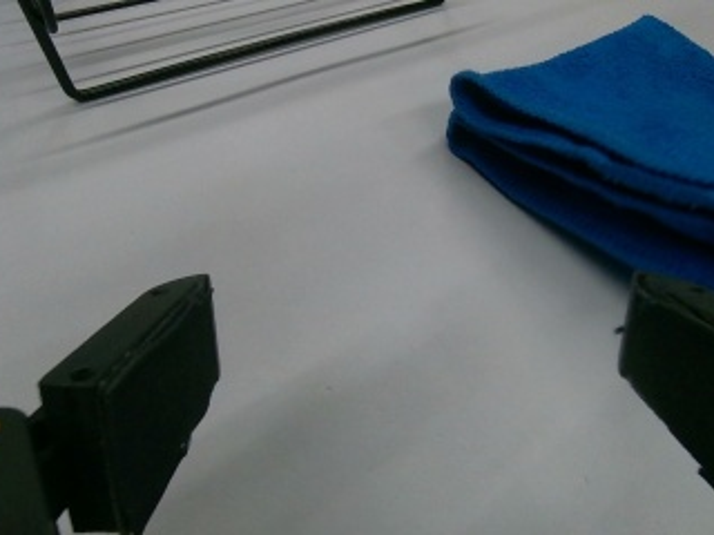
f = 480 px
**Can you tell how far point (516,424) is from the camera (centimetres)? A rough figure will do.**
13 centimetres

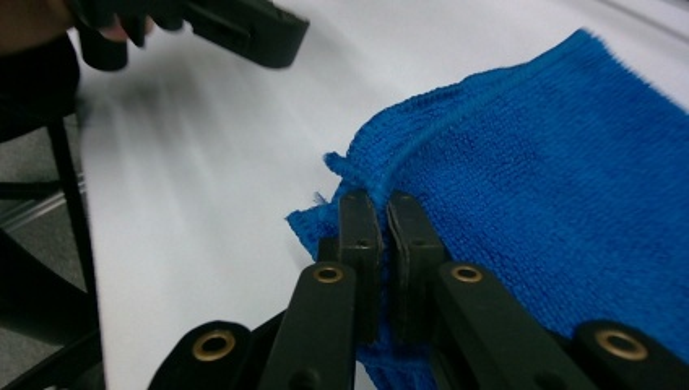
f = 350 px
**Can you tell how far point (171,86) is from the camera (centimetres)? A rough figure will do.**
23 centimetres

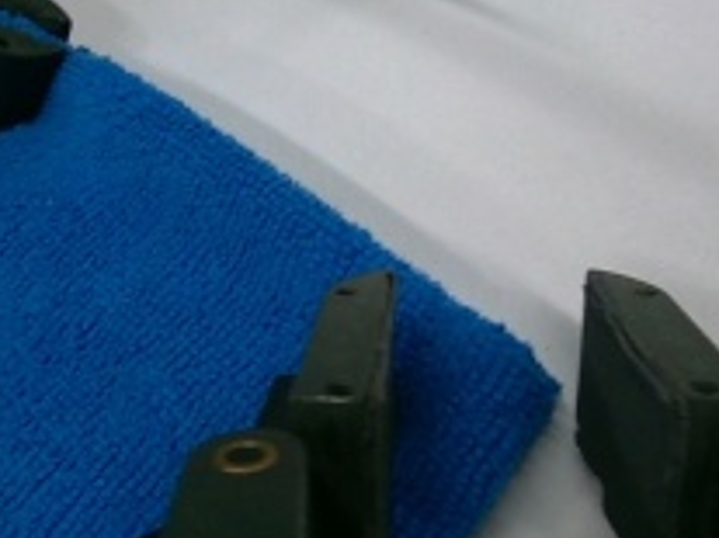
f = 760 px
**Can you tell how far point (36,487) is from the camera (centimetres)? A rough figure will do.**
10 centimetres

